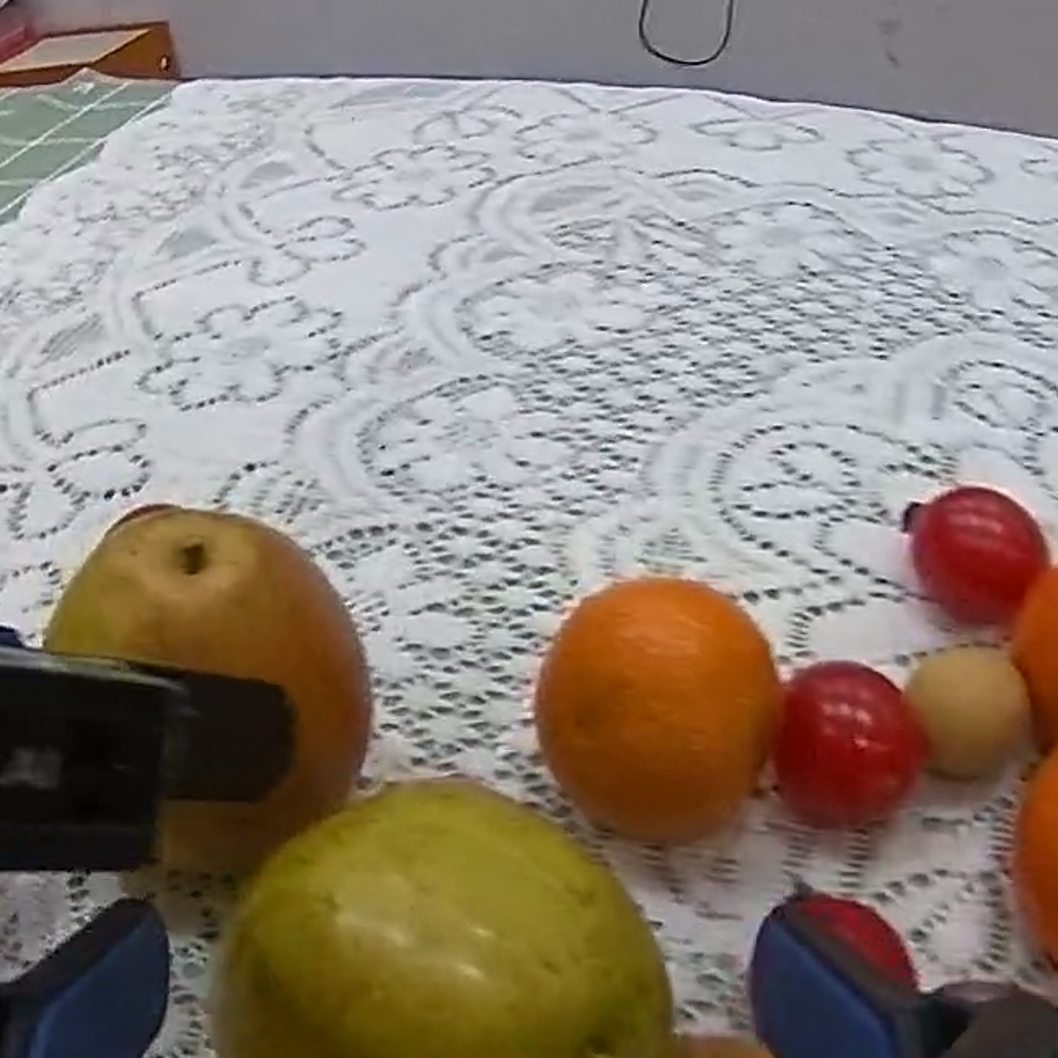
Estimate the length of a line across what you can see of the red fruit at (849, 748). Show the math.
Physical size ≈ 3.0 cm
Endpoints: (849, 664), (849, 825)
Apparent size = 825 - 664 = 161 px
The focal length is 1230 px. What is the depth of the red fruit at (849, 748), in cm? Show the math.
Depth = focal length · physical size / apparent size = 1230 · 3.0 / 161 = 22.9 cm
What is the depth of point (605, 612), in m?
0.220
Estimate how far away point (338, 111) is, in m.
0.549
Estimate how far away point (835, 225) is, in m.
0.414
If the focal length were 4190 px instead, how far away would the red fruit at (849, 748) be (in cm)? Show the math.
Depth = focal length · physical size / apparent size = 4190 · 3.0 / 161 = 78.1 cm
